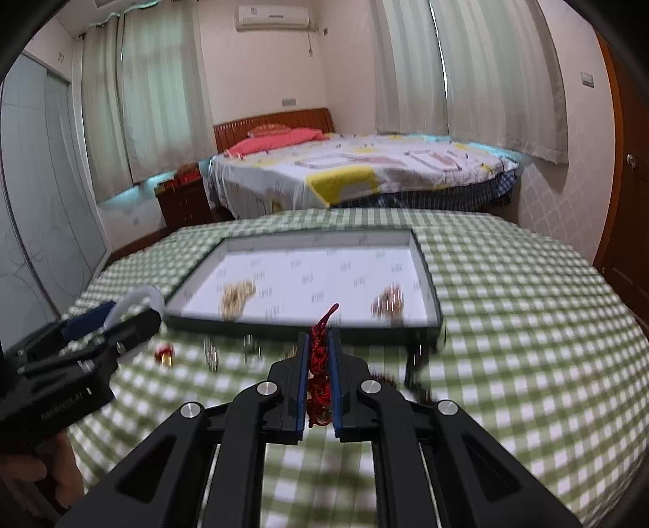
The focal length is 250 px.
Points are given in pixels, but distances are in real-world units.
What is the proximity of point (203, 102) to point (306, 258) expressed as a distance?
2.403 m

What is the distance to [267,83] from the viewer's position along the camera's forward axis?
207.7 centimetres

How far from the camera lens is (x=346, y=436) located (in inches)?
2.57

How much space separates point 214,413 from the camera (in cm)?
6.9

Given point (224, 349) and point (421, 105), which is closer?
point (224, 349)

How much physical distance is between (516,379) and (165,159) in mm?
2707

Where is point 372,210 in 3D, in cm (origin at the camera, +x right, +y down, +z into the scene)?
(13.8, -16.5, 58.6)

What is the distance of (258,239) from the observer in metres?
0.424

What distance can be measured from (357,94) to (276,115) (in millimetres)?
891

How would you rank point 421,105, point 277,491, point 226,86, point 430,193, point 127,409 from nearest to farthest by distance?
1. point 277,491
2. point 127,409
3. point 430,193
4. point 421,105
5. point 226,86

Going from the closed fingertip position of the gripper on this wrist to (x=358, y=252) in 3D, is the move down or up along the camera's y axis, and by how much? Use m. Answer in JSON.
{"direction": "up", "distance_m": 0.078}

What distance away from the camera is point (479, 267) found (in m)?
0.314

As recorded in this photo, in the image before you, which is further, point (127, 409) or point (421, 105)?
point (421, 105)

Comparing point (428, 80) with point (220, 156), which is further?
point (220, 156)

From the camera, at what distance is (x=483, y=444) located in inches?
1.77

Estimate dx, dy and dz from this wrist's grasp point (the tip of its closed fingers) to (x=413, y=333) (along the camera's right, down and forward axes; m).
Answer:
(0.087, 0.013, 0.081)

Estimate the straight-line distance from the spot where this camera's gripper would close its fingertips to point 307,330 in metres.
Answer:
0.101

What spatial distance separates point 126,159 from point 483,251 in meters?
2.679

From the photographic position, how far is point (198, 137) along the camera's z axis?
1.939 metres

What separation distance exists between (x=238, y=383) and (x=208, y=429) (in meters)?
0.168

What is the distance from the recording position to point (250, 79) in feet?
6.432

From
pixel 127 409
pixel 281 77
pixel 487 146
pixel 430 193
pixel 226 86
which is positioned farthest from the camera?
pixel 281 77

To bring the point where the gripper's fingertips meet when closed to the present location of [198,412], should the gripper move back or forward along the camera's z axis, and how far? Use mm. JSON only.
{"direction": "back", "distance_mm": 67}

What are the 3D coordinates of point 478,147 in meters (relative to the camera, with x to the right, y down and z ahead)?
(1.053, -0.850, 1.196)

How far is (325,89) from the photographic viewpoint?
92.61 inches

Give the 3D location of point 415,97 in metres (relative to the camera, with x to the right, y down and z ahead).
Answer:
(0.753, -1.382, 1.414)

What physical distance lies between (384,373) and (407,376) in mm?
21
